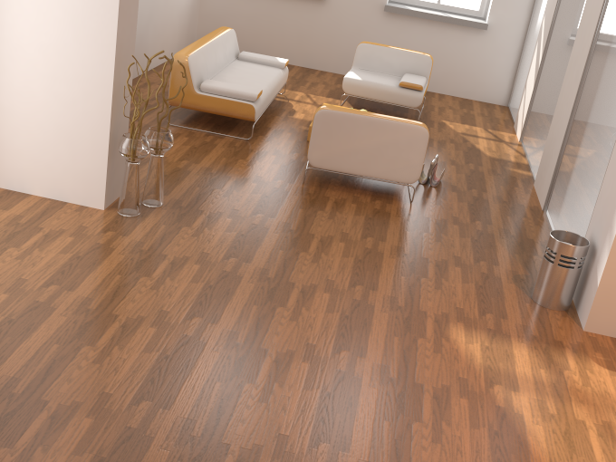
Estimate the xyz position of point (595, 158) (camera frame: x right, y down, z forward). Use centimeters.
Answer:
(197, -50, 552)

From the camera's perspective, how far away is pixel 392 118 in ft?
20.4

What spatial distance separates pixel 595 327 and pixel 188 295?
2437 mm

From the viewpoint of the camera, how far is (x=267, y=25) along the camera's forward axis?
1068 cm

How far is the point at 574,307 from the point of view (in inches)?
203

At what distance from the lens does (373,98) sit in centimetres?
893

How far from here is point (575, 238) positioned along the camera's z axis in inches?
202

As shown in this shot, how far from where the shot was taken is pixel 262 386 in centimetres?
380

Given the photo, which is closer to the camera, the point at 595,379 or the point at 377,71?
the point at 595,379

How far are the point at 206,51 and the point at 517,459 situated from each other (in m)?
5.32

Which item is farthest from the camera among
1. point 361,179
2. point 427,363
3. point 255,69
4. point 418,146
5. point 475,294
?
point 255,69

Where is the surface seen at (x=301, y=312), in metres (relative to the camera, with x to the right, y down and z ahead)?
(-0.04, 0.46, 4.51)

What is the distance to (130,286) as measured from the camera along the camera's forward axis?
447 centimetres

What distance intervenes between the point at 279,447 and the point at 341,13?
26.3ft

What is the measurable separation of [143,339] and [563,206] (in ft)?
11.9

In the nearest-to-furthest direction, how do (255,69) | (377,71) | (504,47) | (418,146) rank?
1. (418,146)
2. (255,69)
3. (377,71)
4. (504,47)

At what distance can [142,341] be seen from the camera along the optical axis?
156 inches

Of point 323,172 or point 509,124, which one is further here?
point 509,124

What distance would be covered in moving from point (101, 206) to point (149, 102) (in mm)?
2836

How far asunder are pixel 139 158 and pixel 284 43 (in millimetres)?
5968

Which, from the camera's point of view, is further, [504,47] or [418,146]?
[504,47]

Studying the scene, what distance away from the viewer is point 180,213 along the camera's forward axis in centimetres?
553

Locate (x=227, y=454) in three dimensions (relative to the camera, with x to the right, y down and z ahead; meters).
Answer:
(-0.33, 0.92, 3.31)
